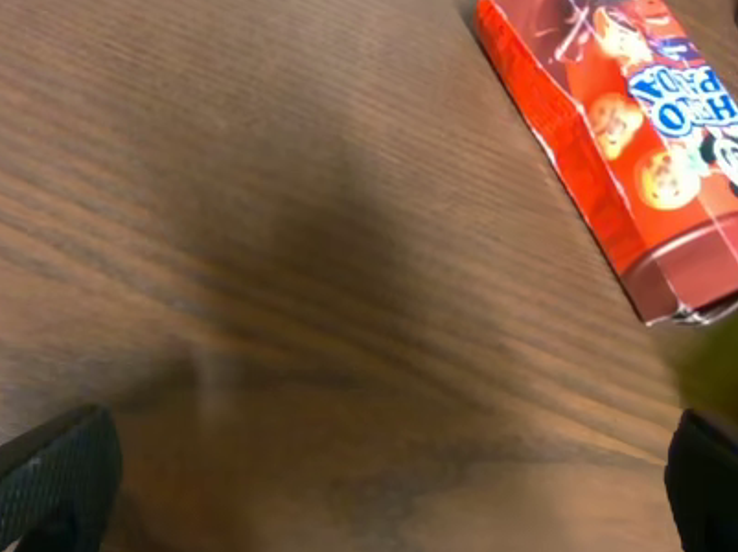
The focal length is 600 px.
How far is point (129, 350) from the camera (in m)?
0.160
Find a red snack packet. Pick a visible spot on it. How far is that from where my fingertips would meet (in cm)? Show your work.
Where the fingertips would meet: at (384, 438), depth ~ 9.5 cm
Red snack packet: at (705, 223), depth ~ 19.1 cm
Ahead = object depth - fingertip depth = 19.1 - 9.5 = 9.6 cm
Right of the fingertips ~ 10.2 cm
Down from the fingertips ~ -3.5 cm
Total distance = sqrt(ahead**2 + right**2 + down**2) = sqrt(9.6**2 + 10.2**2 + (-3.5)**2) = 14.4 cm
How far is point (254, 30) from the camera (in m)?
0.217
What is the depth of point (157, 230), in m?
0.175
